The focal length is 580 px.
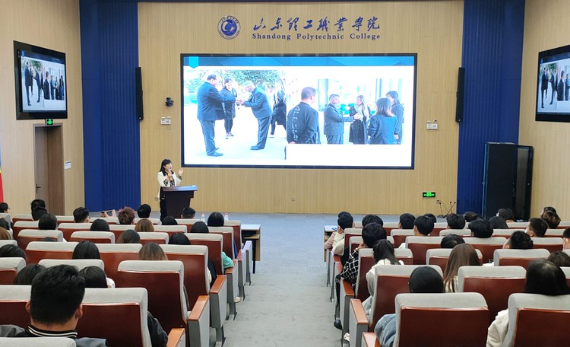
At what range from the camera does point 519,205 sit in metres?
11.2

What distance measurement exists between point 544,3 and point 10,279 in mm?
10260

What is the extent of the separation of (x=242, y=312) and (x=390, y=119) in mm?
6953

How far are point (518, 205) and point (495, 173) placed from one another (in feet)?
2.61

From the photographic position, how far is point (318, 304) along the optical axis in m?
6.02

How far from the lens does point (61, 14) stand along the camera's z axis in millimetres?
10914

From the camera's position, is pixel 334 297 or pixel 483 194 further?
pixel 483 194

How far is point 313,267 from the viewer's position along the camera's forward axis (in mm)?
7910

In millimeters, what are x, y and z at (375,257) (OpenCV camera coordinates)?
(670, 620, 4285)

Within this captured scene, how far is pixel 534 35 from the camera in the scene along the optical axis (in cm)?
1105

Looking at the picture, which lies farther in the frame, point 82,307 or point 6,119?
point 6,119

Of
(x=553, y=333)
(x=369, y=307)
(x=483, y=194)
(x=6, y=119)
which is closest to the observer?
(x=553, y=333)

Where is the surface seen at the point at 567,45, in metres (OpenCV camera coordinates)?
(4.69, -2.13, 9.66)

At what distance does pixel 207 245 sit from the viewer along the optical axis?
5.31 metres

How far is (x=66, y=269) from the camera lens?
2.41 m

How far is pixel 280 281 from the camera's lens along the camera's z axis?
7020 millimetres

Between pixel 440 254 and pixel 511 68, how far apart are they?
8398 mm

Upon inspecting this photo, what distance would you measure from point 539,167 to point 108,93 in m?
8.67

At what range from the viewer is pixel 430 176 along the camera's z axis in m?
11.9

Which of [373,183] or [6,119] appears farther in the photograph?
[373,183]

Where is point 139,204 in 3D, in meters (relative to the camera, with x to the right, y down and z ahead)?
(-3.11, 0.66, 12.41)

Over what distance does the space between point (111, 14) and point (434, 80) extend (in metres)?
6.76

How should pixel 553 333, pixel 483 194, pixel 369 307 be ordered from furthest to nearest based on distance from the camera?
pixel 483 194
pixel 369 307
pixel 553 333
